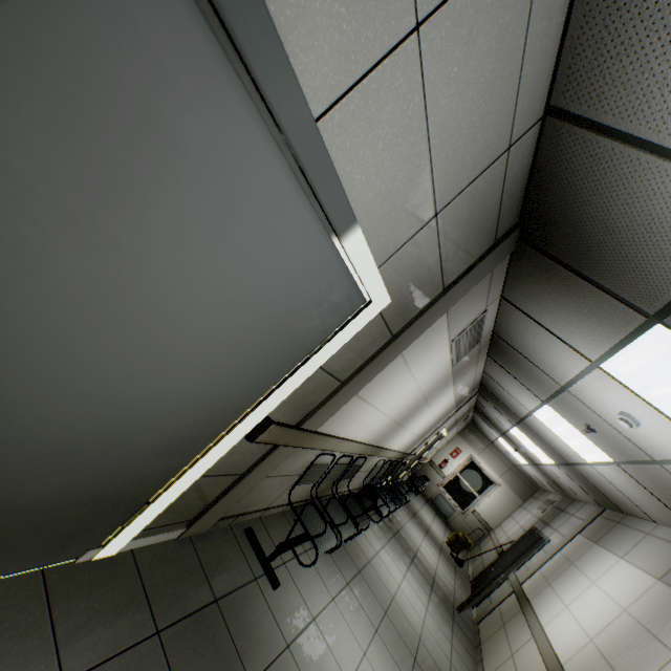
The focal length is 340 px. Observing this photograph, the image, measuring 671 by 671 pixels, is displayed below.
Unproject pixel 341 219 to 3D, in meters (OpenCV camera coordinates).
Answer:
(0.02, -0.43, 1.25)

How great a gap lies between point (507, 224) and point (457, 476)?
12.5m

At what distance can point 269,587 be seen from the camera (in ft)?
9.12

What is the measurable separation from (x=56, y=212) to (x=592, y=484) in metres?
7.66

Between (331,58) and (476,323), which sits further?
(476,323)

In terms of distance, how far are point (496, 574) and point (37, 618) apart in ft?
22.9

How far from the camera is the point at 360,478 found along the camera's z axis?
19.1 feet

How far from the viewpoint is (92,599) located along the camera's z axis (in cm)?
171

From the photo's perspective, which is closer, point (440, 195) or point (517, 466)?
point (440, 195)

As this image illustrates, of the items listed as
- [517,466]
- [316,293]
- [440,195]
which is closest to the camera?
[316,293]

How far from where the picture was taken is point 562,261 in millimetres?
2297

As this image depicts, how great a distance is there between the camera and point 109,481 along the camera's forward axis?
58.4 inches

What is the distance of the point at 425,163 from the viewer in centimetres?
136

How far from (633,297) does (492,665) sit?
18.5ft

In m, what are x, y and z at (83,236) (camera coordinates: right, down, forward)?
(-0.59, -0.23, 0.78)

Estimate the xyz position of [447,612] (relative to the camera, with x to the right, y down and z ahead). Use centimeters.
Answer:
(189, 469, 568)

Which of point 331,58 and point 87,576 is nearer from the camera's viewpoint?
point 331,58

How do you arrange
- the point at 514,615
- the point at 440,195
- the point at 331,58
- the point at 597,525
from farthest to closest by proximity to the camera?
the point at 597,525, the point at 514,615, the point at 440,195, the point at 331,58

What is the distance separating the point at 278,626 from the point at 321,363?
2.17 meters

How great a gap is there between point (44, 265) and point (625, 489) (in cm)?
641

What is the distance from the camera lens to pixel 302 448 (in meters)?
2.68

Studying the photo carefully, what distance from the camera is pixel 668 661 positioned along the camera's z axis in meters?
2.84

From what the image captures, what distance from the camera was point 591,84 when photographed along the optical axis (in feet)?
4.49
